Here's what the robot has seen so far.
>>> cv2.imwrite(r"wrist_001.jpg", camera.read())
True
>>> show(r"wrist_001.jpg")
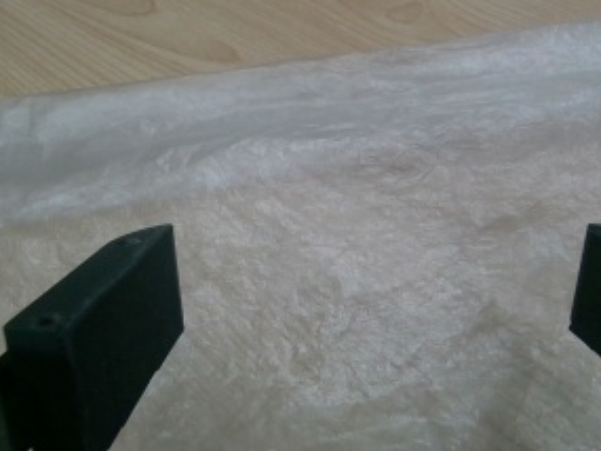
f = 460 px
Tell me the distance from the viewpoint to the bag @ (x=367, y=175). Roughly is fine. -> 15 centimeters
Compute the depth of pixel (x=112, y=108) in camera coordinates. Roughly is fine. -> 17 centimeters
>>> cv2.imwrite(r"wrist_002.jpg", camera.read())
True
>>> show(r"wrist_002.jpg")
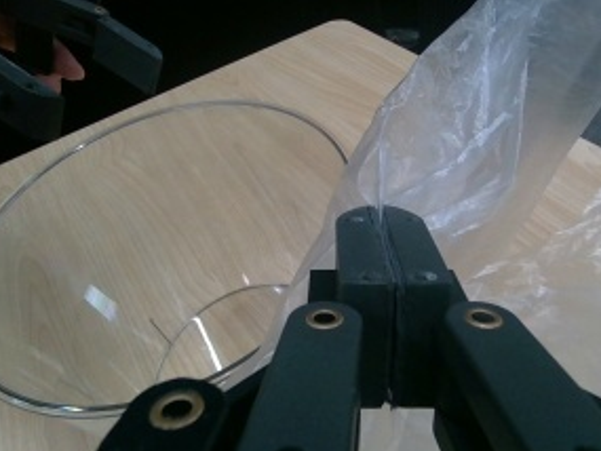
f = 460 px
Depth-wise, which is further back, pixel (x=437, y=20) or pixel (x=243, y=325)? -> Pixel (x=437, y=20)
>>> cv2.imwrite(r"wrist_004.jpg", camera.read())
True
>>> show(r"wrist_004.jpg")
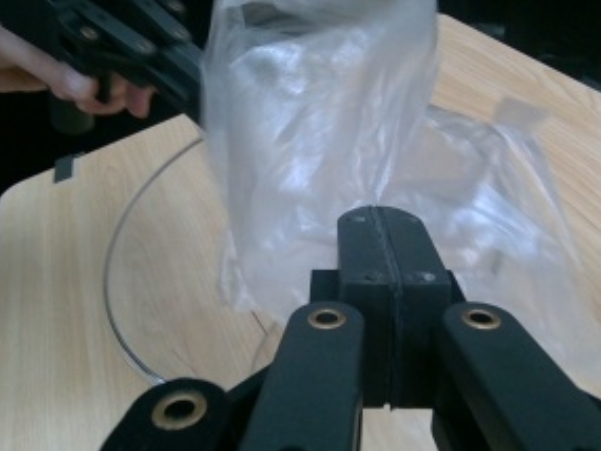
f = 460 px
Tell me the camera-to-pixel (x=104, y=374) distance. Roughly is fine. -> 35 centimeters
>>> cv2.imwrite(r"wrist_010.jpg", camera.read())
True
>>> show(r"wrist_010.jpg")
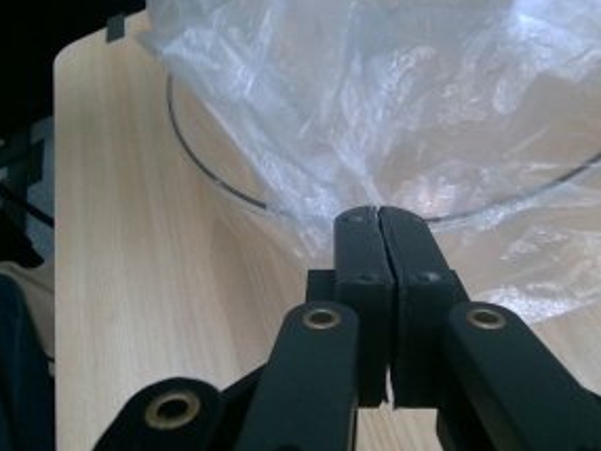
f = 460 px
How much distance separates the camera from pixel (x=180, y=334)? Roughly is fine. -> 29 centimeters
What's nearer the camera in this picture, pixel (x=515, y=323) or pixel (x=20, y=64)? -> Pixel (x=515, y=323)
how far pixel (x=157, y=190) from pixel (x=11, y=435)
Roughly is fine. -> 18 centimeters
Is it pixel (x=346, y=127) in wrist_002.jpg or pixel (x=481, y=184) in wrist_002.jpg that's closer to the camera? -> Pixel (x=481, y=184) in wrist_002.jpg
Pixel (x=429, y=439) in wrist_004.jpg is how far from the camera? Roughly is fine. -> 26 centimeters
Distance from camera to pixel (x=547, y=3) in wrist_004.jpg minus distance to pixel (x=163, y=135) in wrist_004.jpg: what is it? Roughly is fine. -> 69 centimeters
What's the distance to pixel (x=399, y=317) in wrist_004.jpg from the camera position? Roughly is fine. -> 8 centimeters
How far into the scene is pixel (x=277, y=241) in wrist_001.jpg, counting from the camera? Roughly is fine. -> 14 centimeters
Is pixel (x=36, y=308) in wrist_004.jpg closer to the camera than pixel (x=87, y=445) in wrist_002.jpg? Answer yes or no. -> No
